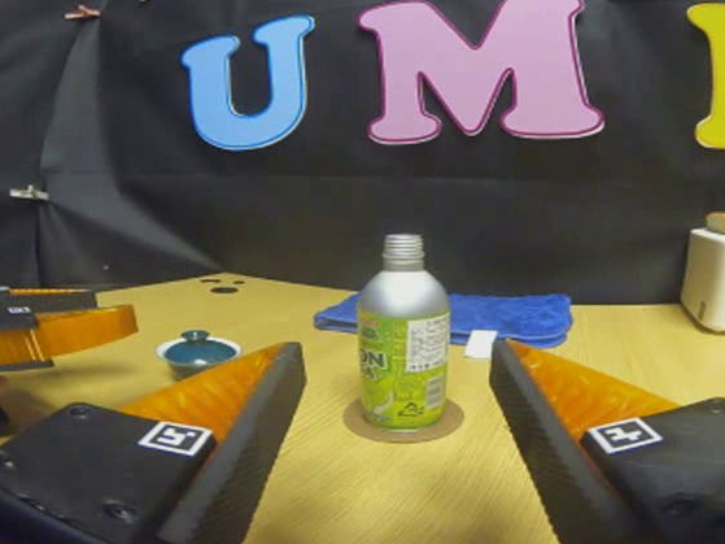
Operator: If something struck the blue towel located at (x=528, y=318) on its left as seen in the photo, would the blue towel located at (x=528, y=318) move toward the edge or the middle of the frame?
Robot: the edge
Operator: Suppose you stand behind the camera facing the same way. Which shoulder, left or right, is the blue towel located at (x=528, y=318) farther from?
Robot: left
